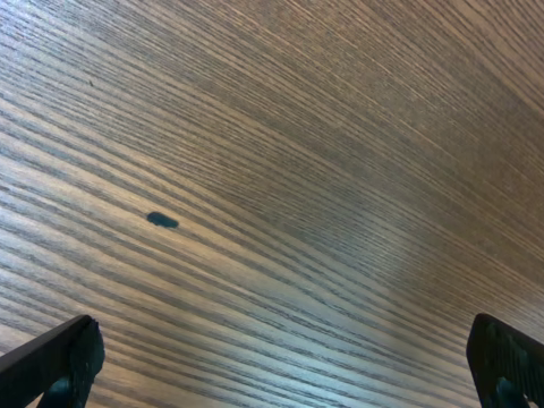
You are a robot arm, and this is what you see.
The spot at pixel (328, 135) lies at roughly 17 cm from the camera.
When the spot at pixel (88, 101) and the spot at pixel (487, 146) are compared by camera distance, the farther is the spot at pixel (487, 146).
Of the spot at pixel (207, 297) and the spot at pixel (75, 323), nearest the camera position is the spot at pixel (75, 323).
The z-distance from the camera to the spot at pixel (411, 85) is 17 cm.
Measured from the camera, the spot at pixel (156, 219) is 16 cm away.
